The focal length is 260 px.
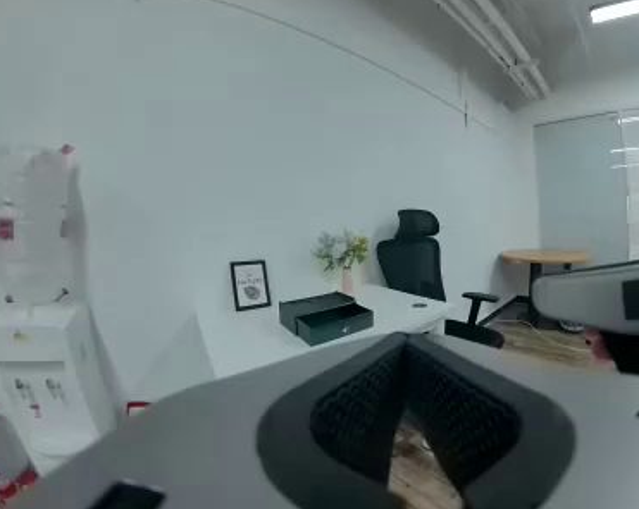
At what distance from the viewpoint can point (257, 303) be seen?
3.726 ft

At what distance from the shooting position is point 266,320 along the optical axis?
99.4cm

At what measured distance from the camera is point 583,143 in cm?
180.0

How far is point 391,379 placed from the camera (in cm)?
9.8

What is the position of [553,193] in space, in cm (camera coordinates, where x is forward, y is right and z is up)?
(220.8, 273.1, 64.7)

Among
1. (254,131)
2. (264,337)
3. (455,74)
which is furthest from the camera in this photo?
(455,74)

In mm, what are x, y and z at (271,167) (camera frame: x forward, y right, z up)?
(1158, -228, 383)

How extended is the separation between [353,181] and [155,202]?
93.8cm

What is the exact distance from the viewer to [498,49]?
4.805 feet

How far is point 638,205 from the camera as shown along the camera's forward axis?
1394 millimetres

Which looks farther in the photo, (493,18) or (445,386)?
(493,18)

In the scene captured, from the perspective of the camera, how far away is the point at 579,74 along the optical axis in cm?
159.6

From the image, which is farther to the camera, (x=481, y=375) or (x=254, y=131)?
(x=254, y=131)

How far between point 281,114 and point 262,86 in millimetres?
156

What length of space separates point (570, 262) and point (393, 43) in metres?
2.404

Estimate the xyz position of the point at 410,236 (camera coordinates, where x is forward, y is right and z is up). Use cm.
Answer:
(147.5, 53.4, 9.9)

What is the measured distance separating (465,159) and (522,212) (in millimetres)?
1392

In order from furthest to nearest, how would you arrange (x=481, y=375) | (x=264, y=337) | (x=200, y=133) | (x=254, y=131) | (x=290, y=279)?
1. (x=290, y=279)
2. (x=254, y=131)
3. (x=200, y=133)
4. (x=264, y=337)
5. (x=481, y=375)

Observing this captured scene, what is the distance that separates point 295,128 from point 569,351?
2629 millimetres

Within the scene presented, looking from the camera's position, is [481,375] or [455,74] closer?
[481,375]

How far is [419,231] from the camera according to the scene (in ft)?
4.776

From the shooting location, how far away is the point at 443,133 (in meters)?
1.738

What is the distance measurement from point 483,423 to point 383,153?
5.177 ft
